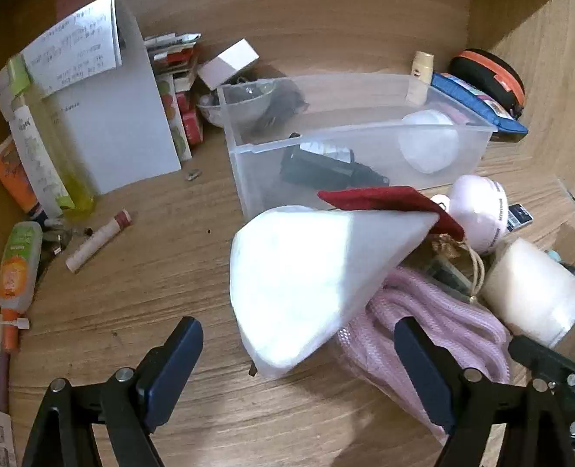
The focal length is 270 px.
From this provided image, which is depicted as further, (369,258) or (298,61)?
(298,61)

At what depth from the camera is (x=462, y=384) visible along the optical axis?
58 millimetres

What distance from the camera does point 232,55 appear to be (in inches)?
10.16

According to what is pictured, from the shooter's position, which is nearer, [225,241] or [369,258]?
[369,258]

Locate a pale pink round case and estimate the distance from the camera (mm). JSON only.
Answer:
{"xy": [478, 211], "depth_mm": 142}

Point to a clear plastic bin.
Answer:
(359, 138)

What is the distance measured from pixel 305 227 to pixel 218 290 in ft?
0.274

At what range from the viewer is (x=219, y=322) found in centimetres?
16.0

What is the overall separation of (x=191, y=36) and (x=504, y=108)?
0.458 metres

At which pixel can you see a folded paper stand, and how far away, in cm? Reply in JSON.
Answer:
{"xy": [117, 112], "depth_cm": 21.1}

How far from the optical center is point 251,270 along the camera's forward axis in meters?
0.131

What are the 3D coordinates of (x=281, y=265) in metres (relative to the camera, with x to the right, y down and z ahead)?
(-0.003, 0.015, 0.124)

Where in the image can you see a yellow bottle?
(52, 155)

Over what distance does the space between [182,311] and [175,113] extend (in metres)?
0.213

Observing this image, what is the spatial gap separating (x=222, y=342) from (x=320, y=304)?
3.12 inches

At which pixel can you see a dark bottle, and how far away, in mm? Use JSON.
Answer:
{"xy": [325, 166], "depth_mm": 180}

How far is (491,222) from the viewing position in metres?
0.138

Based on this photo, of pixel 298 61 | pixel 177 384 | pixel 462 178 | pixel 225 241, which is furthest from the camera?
pixel 298 61

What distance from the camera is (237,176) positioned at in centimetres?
16.3

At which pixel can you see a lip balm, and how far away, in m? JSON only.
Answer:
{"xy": [98, 241], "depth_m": 0.204}

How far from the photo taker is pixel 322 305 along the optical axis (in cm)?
10.5

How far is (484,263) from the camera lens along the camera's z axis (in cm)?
15.4

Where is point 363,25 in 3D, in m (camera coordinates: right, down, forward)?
(0.114, -0.331, 0.312)
